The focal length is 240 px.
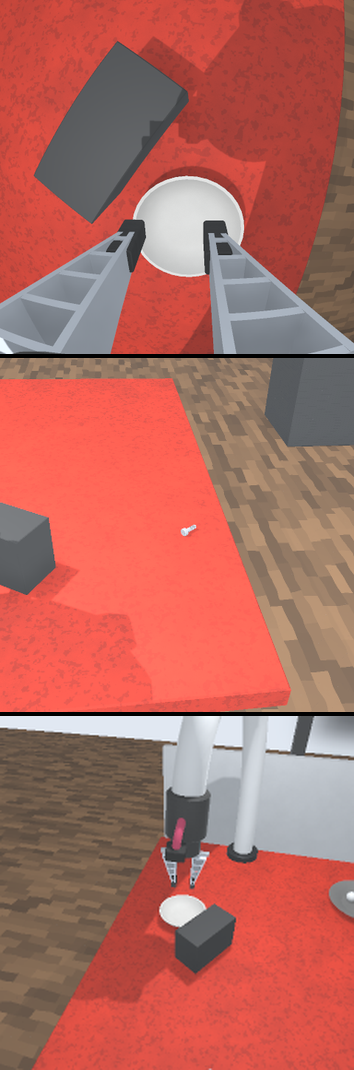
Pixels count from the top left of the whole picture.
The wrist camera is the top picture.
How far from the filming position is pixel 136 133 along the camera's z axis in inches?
6.05

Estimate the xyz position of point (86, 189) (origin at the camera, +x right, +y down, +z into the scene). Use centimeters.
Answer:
(-6.4, 0.9, 16.4)

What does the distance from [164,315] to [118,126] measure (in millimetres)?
250

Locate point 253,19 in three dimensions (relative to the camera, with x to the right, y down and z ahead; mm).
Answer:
(72, -158, 201)

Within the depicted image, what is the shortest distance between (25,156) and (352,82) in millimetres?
1378

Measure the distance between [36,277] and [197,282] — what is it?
22.3 cm

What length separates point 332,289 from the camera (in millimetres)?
1254

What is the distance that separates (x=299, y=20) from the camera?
19.6 cm

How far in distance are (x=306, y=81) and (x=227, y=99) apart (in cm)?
8.7

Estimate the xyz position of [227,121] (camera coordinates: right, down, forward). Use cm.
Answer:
(4.8, -5.3, 22.6)

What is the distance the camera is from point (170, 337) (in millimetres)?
295

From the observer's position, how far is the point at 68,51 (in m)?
0.218

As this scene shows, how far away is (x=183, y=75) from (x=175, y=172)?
0.095m

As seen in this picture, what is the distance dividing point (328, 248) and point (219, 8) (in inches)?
55.89

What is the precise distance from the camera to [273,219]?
0.246 metres

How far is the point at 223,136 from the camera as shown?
230 mm

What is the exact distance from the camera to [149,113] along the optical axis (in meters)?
0.150

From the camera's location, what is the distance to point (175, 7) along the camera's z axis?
20.3 centimetres
